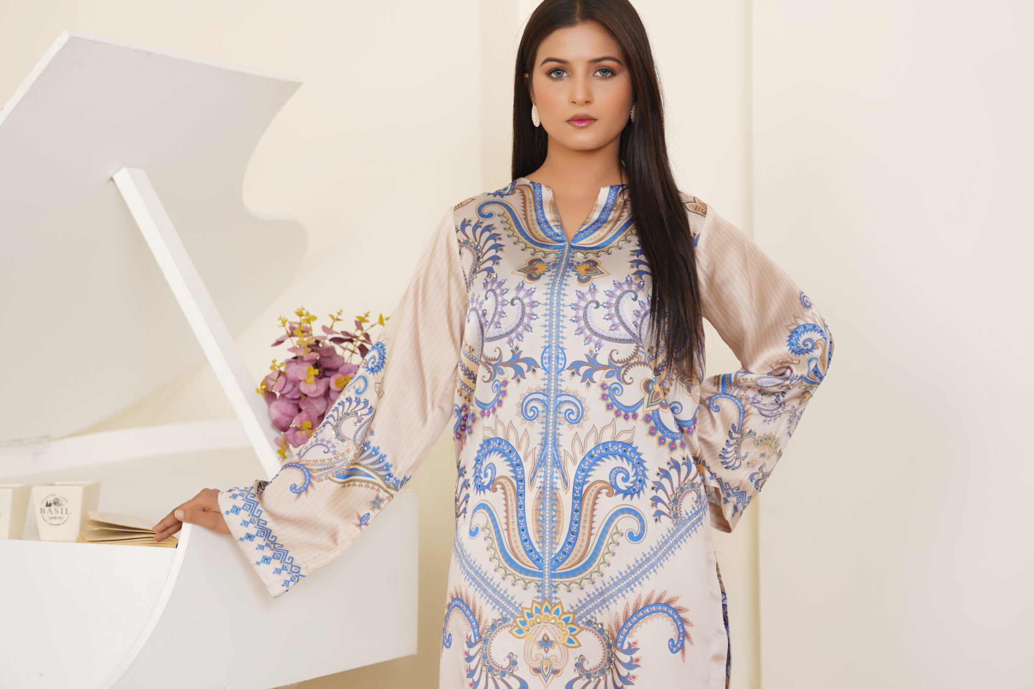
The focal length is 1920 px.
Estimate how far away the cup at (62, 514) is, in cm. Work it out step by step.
Edge pixels: (32, 500), (98, 500)
Real size ≈ 8.7 cm
Size in pixels = 98 − 32 = 66 px
Distance = focal length × real size / size in pixels = 1920 × 8.7 / 66 = 253.1 cm
